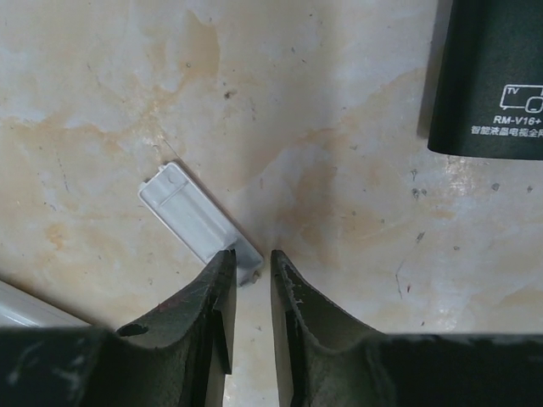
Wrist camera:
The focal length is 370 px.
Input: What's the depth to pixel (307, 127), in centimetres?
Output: 12.6 cm.
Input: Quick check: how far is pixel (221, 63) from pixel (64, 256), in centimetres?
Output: 12.2 cm.
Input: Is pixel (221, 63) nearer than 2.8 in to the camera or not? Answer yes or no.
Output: No.
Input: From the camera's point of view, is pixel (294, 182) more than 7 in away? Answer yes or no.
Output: No.
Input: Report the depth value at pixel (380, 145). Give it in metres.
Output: 0.124 m.
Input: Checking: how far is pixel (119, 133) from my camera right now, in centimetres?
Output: 14.0 cm.
